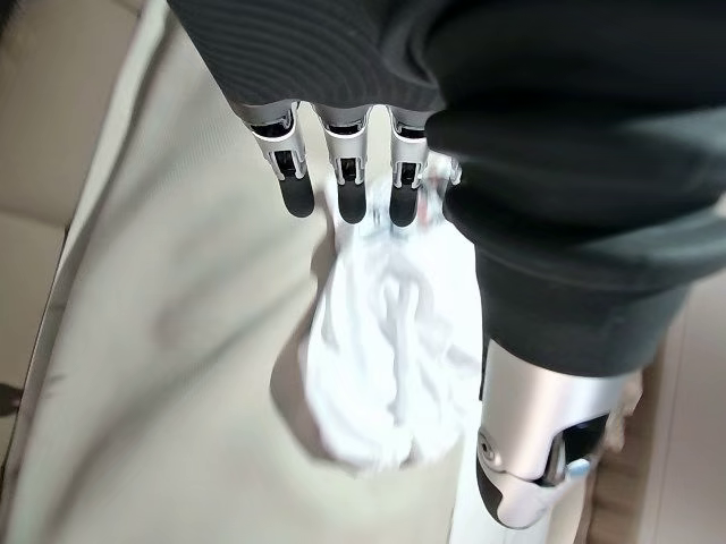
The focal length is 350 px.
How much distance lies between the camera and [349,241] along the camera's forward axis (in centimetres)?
33.9

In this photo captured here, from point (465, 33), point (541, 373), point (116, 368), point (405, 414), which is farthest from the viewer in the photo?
point (405, 414)

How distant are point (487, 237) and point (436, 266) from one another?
0.34 meters

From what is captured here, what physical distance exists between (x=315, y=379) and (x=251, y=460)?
0.09m

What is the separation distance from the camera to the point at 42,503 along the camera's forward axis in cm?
30.6

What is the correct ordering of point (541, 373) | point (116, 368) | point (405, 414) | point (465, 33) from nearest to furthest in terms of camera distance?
point (465, 33) → point (541, 373) → point (116, 368) → point (405, 414)

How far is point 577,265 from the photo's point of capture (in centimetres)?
5.8

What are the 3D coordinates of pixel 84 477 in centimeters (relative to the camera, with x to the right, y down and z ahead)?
(-24.1, 15.2, 29.6)

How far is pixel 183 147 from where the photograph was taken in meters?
0.33

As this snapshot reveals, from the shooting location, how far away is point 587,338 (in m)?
0.07

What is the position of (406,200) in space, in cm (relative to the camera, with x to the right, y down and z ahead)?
(1.6, -4.6, 17.4)

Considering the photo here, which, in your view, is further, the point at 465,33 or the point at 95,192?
the point at 95,192

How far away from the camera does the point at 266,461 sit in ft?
1.04

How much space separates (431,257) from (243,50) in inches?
13.23

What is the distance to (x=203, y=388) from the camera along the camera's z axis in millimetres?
300

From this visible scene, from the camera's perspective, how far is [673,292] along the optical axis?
0.07m

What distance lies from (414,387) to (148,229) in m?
0.32

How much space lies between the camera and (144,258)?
316 mm

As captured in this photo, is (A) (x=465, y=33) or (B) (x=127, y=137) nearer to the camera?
(A) (x=465, y=33)

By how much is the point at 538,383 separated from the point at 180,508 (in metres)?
0.33

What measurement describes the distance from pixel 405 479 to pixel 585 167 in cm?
47.5

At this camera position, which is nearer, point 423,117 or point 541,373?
point 541,373

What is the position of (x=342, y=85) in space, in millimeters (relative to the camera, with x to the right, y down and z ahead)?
(-7, -46, 78)
